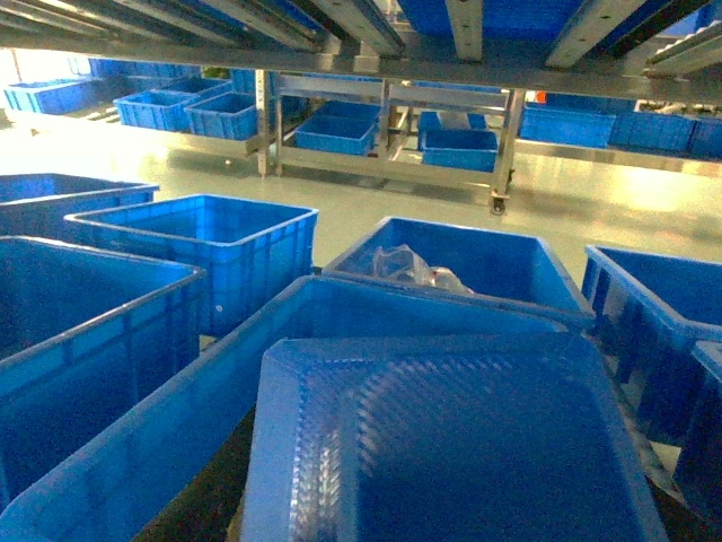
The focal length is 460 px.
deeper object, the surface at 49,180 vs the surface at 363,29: The surface at 49,180.
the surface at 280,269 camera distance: 0.900 m.
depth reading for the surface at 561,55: 0.662 m.
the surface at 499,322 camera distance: 0.544 m.
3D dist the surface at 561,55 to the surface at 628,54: 0.159 m.
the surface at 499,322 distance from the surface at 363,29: 0.455 m.
